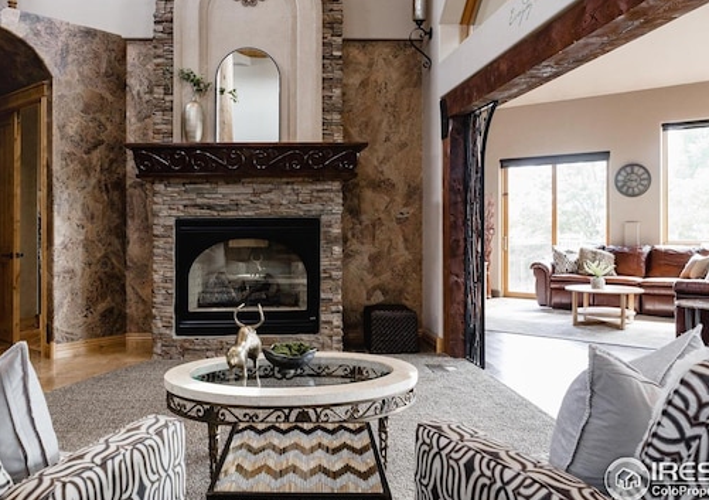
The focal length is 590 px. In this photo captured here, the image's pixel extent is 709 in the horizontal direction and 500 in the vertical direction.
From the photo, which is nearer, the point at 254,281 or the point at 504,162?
the point at 254,281

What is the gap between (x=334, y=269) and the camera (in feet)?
17.0

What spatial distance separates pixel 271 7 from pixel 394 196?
2089 mm

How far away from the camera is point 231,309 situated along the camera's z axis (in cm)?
522

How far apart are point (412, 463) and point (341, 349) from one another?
263 centimetres

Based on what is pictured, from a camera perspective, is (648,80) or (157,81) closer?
(157,81)

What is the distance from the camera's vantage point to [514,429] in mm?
3258

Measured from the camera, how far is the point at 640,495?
3.69 ft

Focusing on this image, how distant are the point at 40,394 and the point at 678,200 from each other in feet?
29.4

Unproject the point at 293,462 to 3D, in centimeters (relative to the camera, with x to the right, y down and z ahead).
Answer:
(-20, 70, 196)

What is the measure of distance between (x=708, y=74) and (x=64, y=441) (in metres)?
8.54

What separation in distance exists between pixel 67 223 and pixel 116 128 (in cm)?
101

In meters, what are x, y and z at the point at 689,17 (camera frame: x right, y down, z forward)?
(3.53, -2.45, 6.28)

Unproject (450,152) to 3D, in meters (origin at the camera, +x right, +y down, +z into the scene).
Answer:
(0.81, -0.83, 4.99)

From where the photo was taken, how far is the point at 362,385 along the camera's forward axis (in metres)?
2.37

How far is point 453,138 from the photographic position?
498cm

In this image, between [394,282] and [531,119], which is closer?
[394,282]

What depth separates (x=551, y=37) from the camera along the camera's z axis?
305cm

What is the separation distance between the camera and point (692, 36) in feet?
22.3

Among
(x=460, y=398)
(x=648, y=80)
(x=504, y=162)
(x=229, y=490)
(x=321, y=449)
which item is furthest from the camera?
(x=504, y=162)

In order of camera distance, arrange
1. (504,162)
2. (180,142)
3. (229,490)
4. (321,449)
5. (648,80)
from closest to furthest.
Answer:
(229,490), (321,449), (180,142), (648,80), (504,162)

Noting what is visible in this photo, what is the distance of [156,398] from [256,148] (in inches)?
85.7

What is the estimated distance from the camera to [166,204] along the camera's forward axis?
5.04 meters
